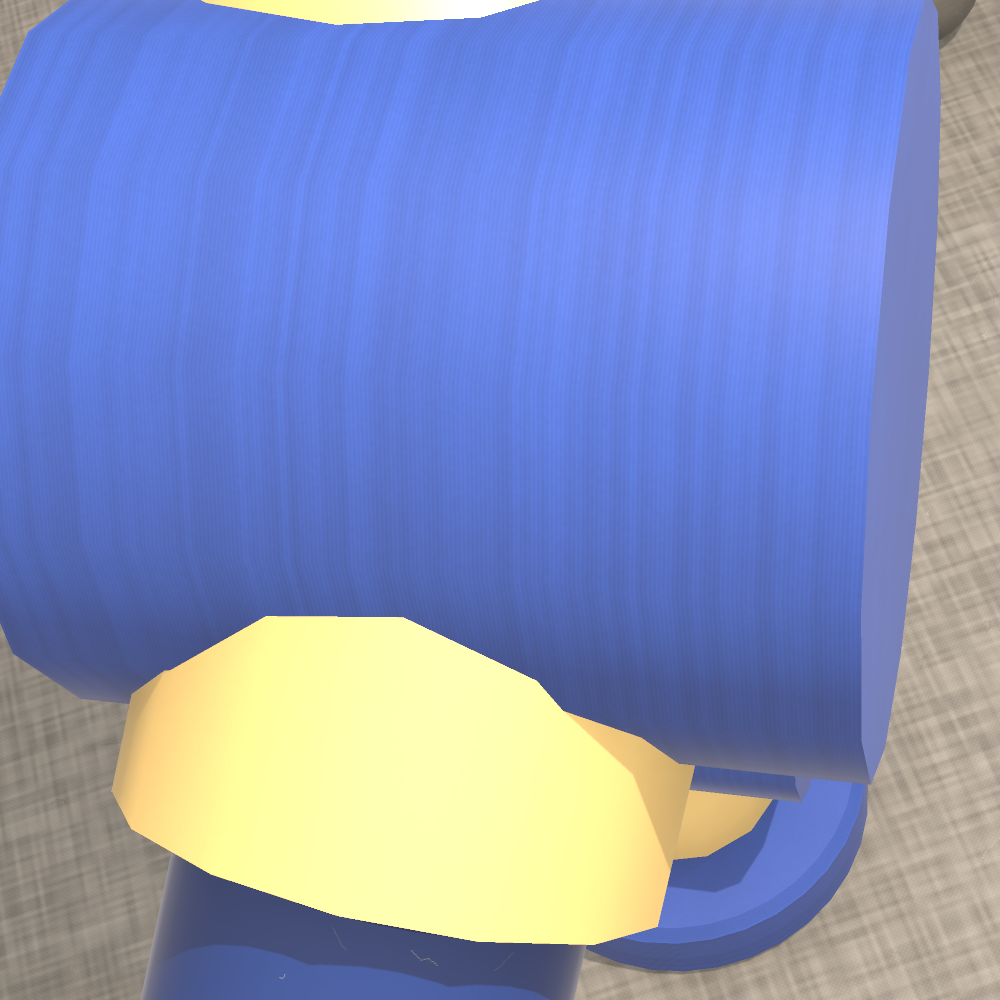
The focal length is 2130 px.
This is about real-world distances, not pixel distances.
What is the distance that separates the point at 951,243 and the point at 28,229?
699mm

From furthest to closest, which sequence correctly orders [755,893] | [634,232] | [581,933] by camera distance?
[755,893] → [581,933] → [634,232]

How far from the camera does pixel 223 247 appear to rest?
25.5 cm

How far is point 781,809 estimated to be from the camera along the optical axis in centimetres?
74.5

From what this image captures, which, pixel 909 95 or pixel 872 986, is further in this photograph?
pixel 872 986

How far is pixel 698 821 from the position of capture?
0.72 metres

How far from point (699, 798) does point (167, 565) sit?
460mm

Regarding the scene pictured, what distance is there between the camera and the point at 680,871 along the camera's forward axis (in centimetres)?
73.9

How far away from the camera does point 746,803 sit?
724 millimetres

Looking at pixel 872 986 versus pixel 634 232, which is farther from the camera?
pixel 872 986

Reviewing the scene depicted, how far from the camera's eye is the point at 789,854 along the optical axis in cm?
73.6

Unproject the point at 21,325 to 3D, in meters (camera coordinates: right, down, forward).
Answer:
(-0.058, -0.021, 0.260)

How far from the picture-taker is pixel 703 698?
259 mm

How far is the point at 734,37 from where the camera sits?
257mm

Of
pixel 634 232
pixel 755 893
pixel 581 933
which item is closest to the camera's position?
pixel 634 232

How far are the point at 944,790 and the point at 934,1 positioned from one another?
0.36 m

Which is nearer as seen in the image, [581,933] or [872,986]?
[581,933]

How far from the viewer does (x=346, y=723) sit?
0.26 m

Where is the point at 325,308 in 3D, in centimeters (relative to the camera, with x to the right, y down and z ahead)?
(-2.1, -2.3, 25.1)

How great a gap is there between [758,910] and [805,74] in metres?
0.52

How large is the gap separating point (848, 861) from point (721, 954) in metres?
0.06

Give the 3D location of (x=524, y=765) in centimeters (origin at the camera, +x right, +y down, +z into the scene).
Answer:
(0.3, 3.3, 26.5)

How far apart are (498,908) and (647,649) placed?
4.0 centimetres
